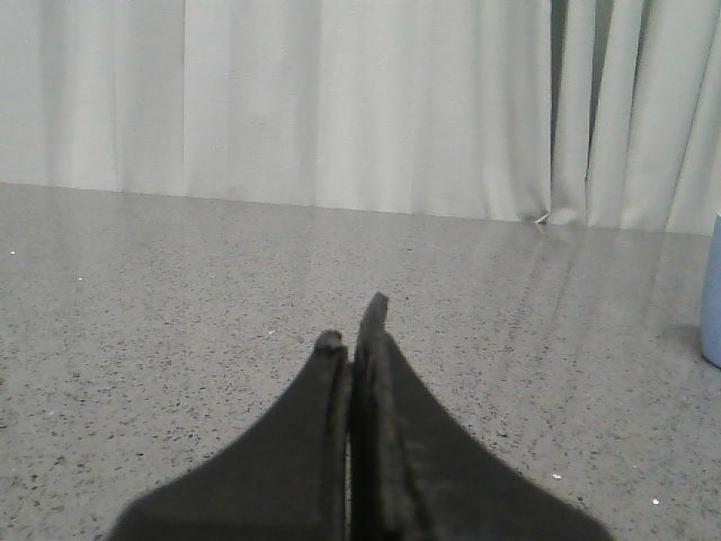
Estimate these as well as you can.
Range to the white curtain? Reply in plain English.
The camera is separated from the white curtain by 77.3cm.
